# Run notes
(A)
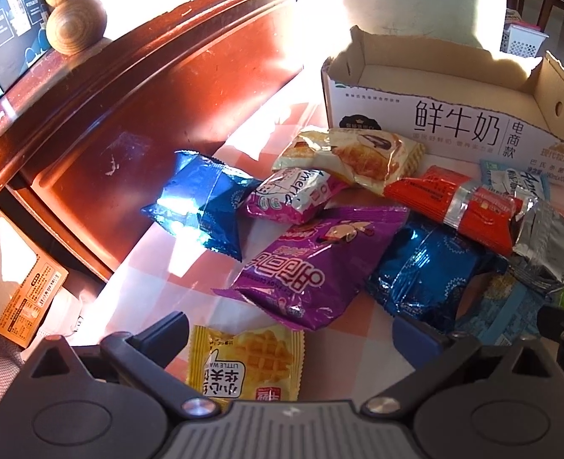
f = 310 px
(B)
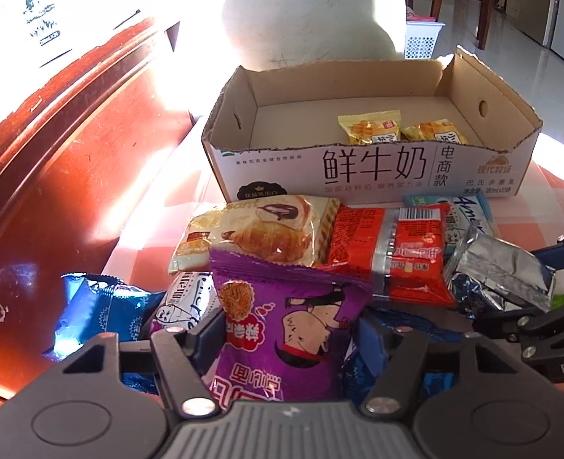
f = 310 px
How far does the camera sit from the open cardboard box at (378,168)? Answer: approximately 23.6 centimeters
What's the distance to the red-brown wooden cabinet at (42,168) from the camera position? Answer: approximately 19.2 centimeters
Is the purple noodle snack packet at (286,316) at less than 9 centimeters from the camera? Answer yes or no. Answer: no
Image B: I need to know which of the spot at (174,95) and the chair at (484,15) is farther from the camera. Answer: the chair at (484,15)
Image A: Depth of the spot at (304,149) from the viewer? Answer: approximately 27.5 centimeters
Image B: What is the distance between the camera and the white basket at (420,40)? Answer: approximately 117.5 centimeters
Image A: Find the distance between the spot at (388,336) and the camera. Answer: approximately 19.6 centimeters
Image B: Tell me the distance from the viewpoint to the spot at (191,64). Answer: approximately 39.0 centimeters
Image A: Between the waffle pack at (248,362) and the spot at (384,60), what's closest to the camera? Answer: the waffle pack at (248,362)
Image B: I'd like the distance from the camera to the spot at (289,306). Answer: approximately 13.0 centimeters
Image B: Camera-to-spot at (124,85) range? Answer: approximately 27.9 centimeters
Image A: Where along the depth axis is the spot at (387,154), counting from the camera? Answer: approximately 26.1 centimeters
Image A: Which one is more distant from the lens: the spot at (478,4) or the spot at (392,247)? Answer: the spot at (478,4)
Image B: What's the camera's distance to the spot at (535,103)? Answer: approximately 100.2 centimeters
